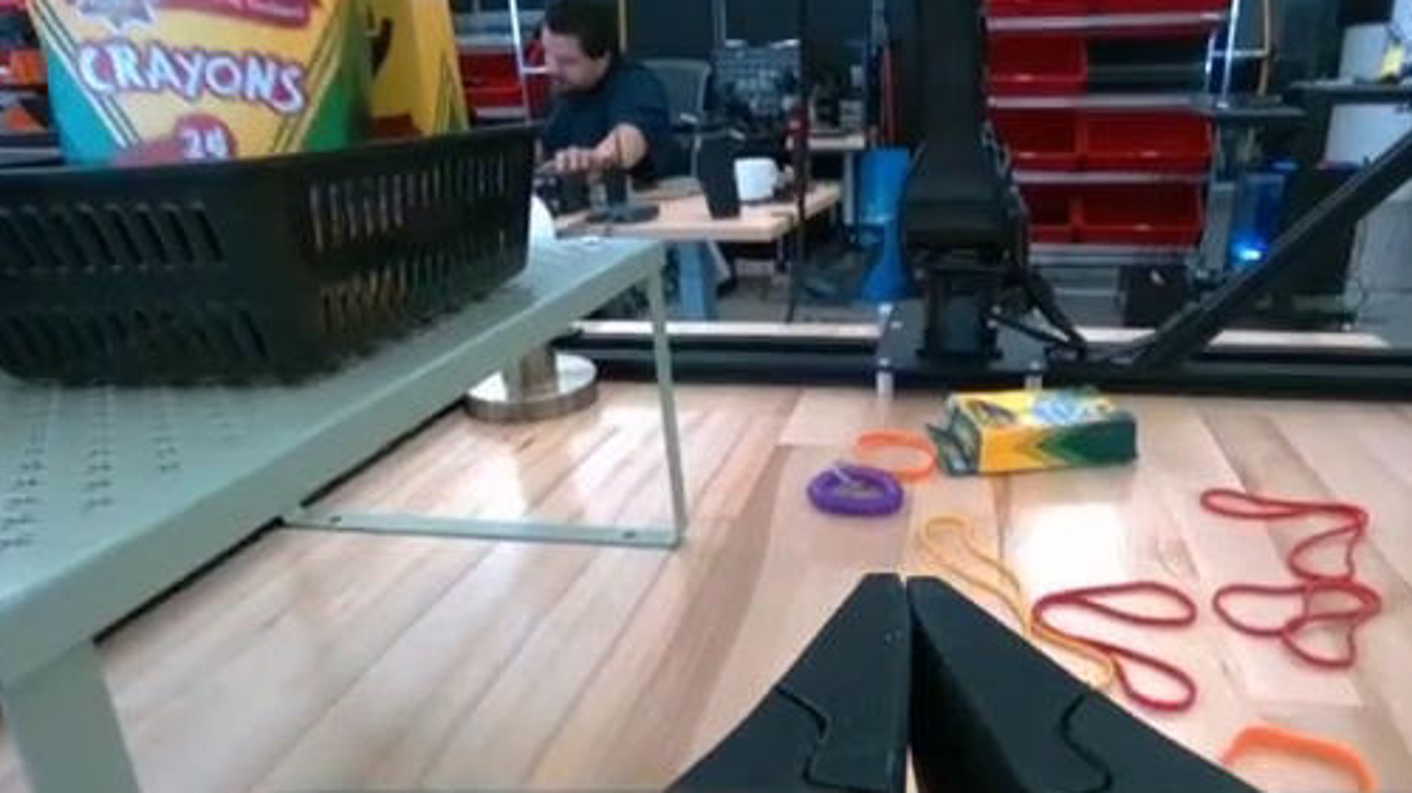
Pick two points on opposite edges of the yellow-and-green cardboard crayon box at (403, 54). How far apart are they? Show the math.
Physical span ~ 2.5 cm
Edge pixels: (373, 56), (455, 51)
Apparent span = sqrt((455 - 373)**2 + (56 - 51)**2) = 82 px
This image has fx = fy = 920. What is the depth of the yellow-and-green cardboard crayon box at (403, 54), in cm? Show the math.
Depth = focal length * physical span / apparent span = 920 * 2.5 / 82 = 28.0 cm
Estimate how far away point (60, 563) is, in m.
0.141
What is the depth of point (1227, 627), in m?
0.382
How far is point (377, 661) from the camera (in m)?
0.375
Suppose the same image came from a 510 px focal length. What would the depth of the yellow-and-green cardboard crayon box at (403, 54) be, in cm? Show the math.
Depth = focal length * physical span / apparent span = 510 * 2.5 / 82 = 15.5 cm
